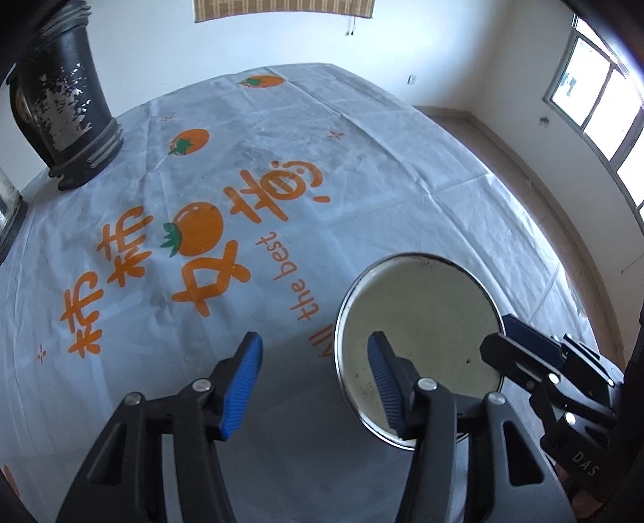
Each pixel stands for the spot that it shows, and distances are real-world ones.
distance from point (109, 312) to point (423, 111) is roughly 289 cm
The estimated distance from point (128, 270) to point (430, 358) is 24 cm.
Relative to the camera, point (375, 459) sits at a depth of 12 cm.
A string stretched from point (480, 213) to point (375, 459) would measure 26 cm.
